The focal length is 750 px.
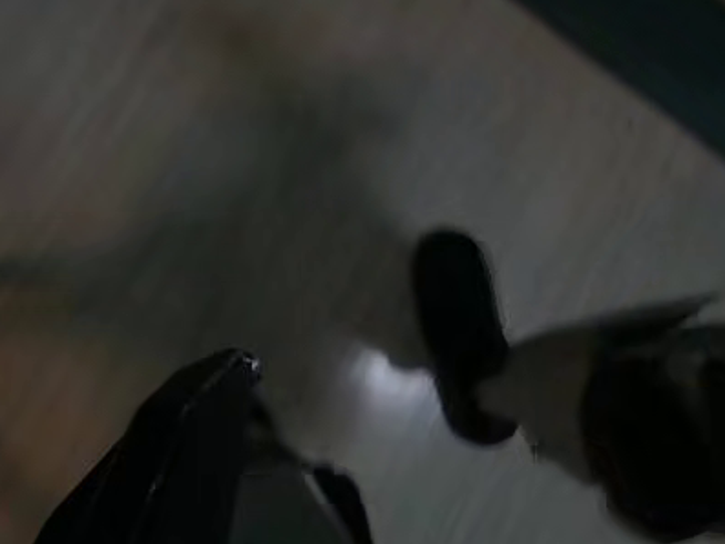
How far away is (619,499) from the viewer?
0.269 meters

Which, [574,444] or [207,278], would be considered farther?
[207,278]

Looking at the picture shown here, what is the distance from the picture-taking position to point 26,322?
1.883 ft

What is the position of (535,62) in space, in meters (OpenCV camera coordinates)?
(0.149, -0.179, 0.633)

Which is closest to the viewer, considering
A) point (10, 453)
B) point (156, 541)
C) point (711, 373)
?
point (156, 541)

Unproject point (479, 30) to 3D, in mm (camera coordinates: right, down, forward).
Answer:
(99, -203, 626)

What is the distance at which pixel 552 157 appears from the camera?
63.6cm

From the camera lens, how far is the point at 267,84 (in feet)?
1.974

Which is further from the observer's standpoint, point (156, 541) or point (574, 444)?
point (574, 444)

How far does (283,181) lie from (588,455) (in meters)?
0.377

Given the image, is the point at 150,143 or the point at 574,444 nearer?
the point at 574,444

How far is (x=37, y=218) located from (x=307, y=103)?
8.75 inches

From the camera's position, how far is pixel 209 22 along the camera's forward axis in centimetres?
59.7

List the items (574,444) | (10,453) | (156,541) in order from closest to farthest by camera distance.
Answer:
(156,541) → (574,444) → (10,453)

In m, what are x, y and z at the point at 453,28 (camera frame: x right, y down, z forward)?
(0.077, -0.203, 0.623)

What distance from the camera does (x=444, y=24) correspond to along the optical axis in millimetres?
622

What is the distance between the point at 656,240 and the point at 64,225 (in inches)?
19.37

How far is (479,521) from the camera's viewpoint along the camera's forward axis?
2.076 ft

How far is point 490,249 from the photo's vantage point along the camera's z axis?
0.631 meters

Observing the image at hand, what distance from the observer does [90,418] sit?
57.9 centimetres

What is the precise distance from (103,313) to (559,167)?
39.1 centimetres

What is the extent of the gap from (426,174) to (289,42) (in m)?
0.151

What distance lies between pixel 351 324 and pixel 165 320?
0.478 feet
